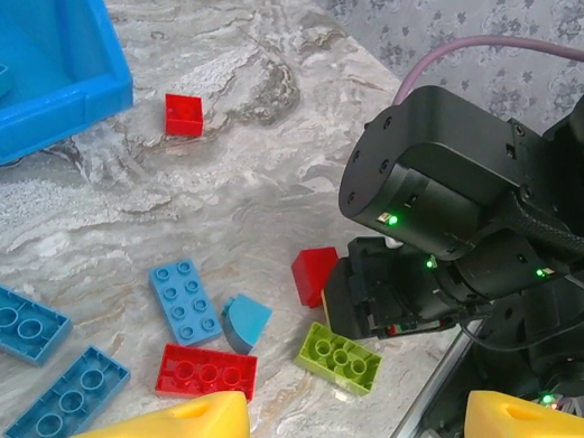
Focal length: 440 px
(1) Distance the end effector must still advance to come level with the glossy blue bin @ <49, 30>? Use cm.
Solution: 33.5 cm
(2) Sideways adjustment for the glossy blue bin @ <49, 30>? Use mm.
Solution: left: 256 mm
